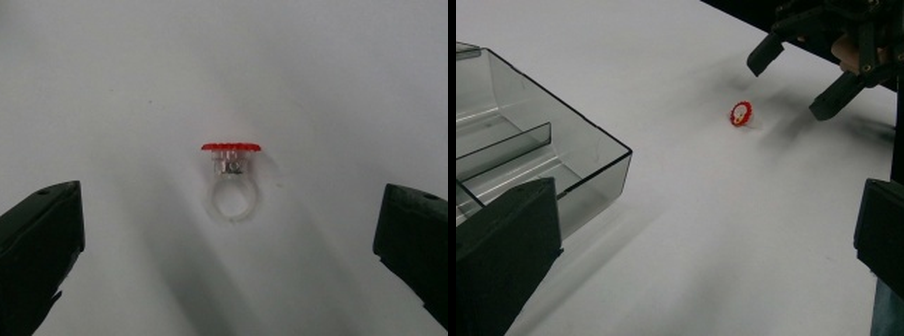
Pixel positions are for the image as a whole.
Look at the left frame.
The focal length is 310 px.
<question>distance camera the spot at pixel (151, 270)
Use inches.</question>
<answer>Around 4.9 inches</answer>
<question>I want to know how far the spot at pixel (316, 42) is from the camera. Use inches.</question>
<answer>Around 5.9 inches</answer>
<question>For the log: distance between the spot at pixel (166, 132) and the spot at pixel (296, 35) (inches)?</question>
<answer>Around 3.1 inches</answer>
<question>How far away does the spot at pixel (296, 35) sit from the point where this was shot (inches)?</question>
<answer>Around 6.0 inches</answer>
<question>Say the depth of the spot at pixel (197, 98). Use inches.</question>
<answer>Around 5.7 inches</answer>
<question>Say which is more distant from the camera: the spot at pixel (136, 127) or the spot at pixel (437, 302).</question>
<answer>The spot at pixel (136, 127)</answer>
